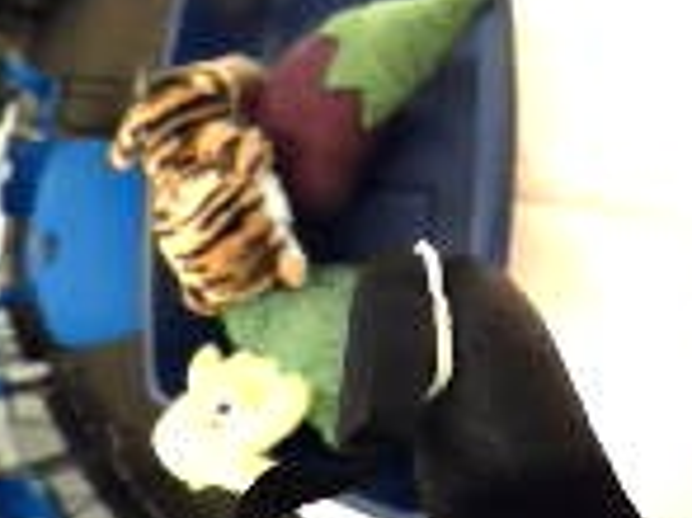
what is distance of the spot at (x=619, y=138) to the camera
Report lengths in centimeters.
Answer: 19.6 centimeters
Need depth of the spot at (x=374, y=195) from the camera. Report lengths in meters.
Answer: 0.275 meters
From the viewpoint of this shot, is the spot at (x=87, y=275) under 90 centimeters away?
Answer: yep
